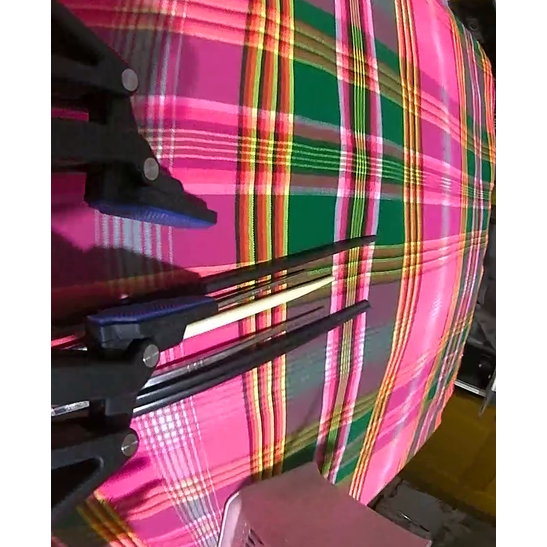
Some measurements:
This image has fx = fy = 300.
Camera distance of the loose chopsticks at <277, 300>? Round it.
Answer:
~6 in.
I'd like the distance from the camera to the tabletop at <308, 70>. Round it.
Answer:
~5 in.
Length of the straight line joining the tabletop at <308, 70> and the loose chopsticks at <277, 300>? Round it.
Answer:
~5 in.
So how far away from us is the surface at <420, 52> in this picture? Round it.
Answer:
~8 in.
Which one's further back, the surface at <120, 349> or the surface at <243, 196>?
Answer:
The surface at <243, 196>.
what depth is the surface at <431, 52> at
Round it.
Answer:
~8 in.
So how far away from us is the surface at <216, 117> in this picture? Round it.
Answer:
~5 in.
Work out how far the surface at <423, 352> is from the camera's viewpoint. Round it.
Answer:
~12 in.
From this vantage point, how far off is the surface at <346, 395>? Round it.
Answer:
~9 in.
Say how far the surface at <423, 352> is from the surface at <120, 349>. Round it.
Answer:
~13 in.
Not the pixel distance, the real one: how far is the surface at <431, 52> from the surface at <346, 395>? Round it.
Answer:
~13 in.
